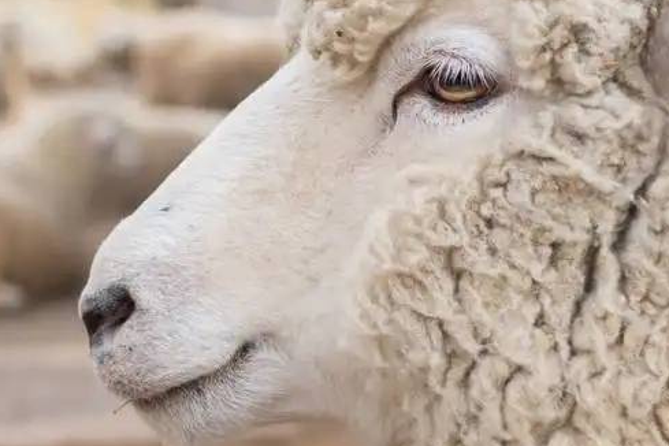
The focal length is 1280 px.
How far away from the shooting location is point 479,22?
3.94 feet

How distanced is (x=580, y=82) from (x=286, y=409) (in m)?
0.43

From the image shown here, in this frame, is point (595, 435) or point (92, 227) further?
point (92, 227)

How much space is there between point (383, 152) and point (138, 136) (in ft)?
20.1

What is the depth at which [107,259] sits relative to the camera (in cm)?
126

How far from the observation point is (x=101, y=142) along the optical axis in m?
7.15

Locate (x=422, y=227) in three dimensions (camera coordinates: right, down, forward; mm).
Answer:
(80, 4, 1173)

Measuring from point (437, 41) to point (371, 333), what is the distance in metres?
0.28

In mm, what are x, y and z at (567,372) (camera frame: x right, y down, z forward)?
(209, 135, 1140)

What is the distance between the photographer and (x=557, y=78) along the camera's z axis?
1.17 m

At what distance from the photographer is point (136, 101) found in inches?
351

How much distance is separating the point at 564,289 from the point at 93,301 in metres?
0.45

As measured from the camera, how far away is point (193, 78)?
831 cm

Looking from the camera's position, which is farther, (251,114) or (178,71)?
(178,71)

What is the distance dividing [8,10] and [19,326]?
6791 millimetres

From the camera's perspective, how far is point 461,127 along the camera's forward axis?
1.20m

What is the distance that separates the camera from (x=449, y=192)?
3.87 feet

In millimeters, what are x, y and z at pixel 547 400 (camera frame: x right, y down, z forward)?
(191, 159, 1135)

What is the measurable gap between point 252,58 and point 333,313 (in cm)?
686

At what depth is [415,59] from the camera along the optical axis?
1218 millimetres

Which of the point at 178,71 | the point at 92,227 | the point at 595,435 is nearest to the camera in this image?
the point at 595,435

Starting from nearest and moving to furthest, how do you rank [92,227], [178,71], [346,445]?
[346,445]
[92,227]
[178,71]
